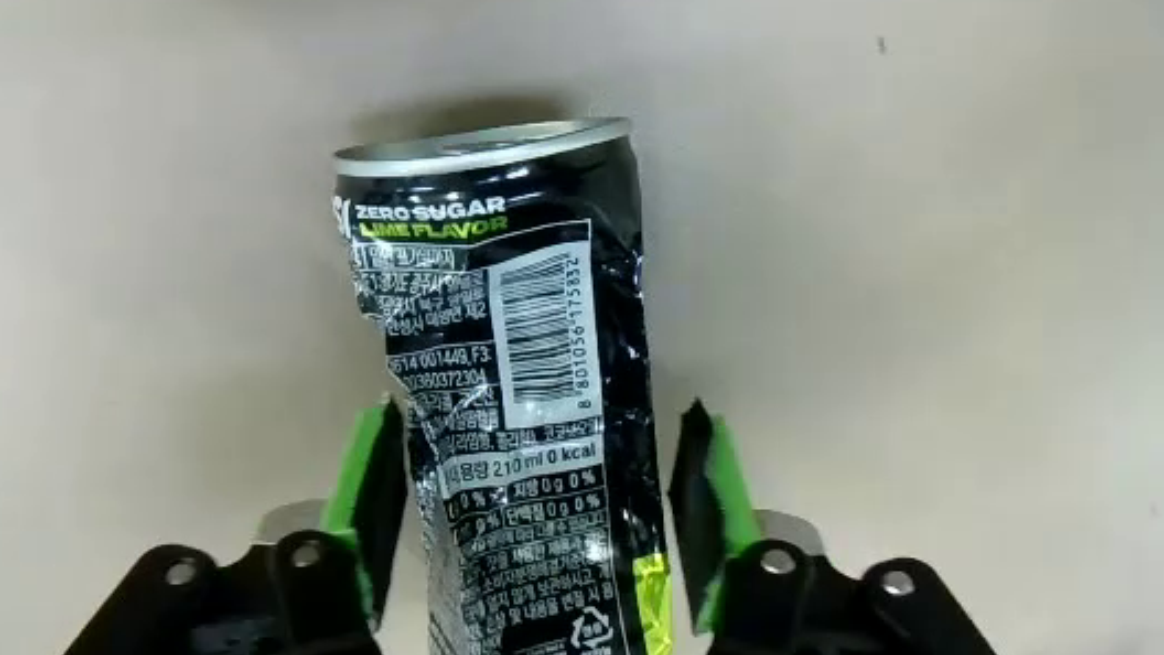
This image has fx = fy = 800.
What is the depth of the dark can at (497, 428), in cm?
13.7
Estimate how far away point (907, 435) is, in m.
0.184
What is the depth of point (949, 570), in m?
0.195
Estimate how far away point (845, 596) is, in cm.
9.7
